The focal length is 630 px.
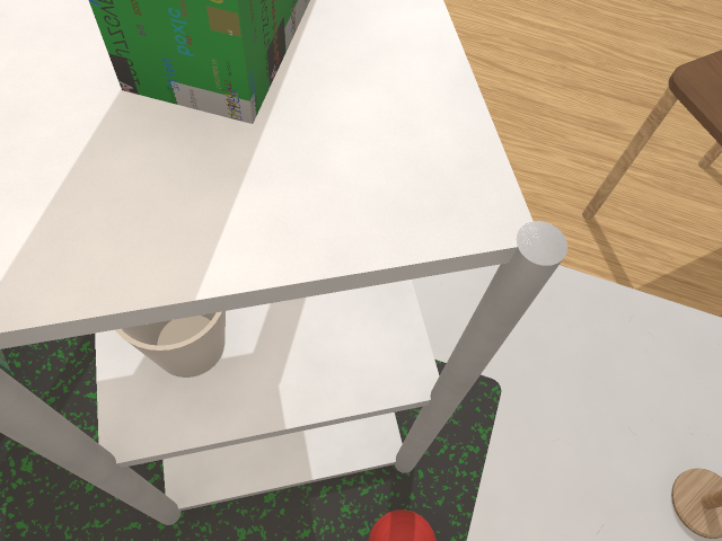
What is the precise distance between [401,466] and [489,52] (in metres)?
1.47

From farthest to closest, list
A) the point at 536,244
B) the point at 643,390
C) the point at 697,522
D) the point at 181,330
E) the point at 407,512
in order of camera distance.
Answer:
the point at 643,390 > the point at 697,522 > the point at 407,512 > the point at 181,330 > the point at 536,244

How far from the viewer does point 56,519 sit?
601 millimetres

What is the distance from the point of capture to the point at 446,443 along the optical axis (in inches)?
25.95

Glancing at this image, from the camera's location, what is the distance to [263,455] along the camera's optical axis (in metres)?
0.63

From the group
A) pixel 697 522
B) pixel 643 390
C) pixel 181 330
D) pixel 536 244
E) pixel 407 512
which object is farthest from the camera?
pixel 643 390

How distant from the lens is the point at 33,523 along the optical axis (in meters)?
0.60

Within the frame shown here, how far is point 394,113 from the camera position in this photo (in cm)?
28.6

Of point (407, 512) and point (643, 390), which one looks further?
point (643, 390)

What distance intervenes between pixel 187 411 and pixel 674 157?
63.05 inches

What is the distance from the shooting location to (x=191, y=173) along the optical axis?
26.3 centimetres

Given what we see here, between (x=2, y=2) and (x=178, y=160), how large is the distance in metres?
0.13

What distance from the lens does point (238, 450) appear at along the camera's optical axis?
2.063ft

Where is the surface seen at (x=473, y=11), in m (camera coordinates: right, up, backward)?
(0.333, 0.767, -1.879)

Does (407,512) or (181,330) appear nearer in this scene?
(181,330)

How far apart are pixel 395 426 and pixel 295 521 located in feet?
0.44

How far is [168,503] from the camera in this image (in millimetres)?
559

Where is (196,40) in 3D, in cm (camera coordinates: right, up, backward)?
(-6.3, 8.8, -24.2)

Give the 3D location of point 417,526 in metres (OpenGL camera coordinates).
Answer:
(0.051, -0.230, -0.568)

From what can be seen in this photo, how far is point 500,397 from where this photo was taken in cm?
68.7

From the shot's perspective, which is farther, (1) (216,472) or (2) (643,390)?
(2) (643,390)

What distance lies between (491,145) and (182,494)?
0.48m

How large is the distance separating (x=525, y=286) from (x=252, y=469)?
1.428ft
